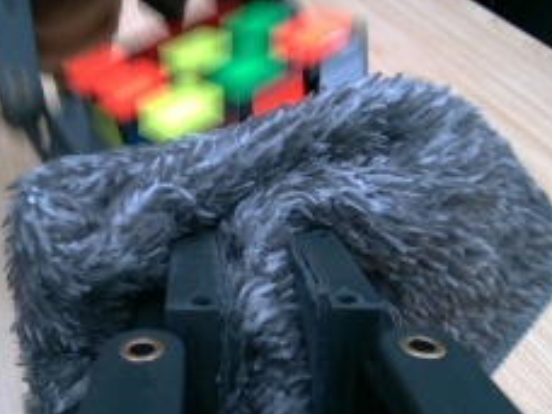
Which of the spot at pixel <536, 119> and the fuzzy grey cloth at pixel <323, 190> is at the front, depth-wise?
the fuzzy grey cloth at pixel <323, 190>
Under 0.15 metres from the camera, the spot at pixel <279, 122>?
yes
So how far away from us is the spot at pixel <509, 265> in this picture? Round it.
0.11 metres
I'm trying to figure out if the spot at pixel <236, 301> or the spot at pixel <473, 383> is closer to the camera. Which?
the spot at pixel <473, 383>
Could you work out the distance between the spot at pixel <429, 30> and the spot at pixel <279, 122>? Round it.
0.48 metres
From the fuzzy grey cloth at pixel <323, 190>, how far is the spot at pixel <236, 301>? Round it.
0.03 metres
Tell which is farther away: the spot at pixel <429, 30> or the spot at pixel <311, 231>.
the spot at pixel <429, 30>
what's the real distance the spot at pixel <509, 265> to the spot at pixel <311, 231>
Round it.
0.04 metres
